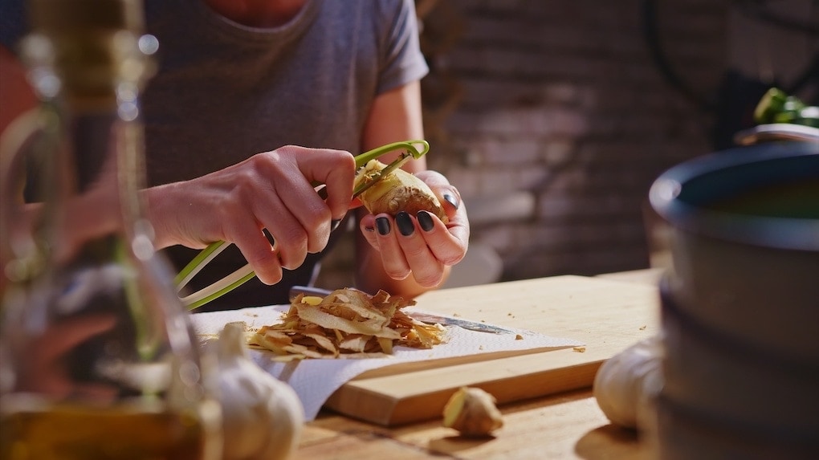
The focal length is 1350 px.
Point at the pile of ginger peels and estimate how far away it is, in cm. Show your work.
Location: (346, 327)
Opposite edges: (250, 336), (443, 327)
Apparent span = sqrt((443 - 250)^2 + (336 - 327)^2) = 193 px
True span ≈ 11.9 cm
Depth = focal length * true span / apparent span = 1350 * 11.9 / 193 = 83.2 cm
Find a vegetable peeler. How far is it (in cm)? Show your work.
Location: (247, 270)
Opposite edges: (181, 297), (421, 140)
Apparent span = sqrt((421 - 181)^2 + (297 - 140)^2) = 287 px
True span ≈ 19.3 cm
Depth = focal length * true span / apparent span = 1350 * 19.3 / 287 = 90.8 cm
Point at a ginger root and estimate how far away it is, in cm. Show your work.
Location: (397, 193)
Opposite edges: (356, 177), (446, 213)
Apparent span = sqrt((446 - 356)^2 + (213 - 177)^2) = 97 px
True span ≈ 6.7 cm
Depth = focal length * true span / apparent span = 1350 * 6.7 / 97 = 93.2 cm
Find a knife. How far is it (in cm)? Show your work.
Location: (416, 315)
Opposite edges: (290, 289), (518, 333)
Apparent span = sqrt((518 - 290)^2 + (333 - 289)^2) = 232 px
True span ≈ 15.8 cm
Depth = focal length * true span / apparent span = 1350 * 15.8 / 232 = 91.9 cm
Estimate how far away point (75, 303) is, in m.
0.54
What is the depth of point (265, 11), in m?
1.21
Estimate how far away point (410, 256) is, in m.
0.95
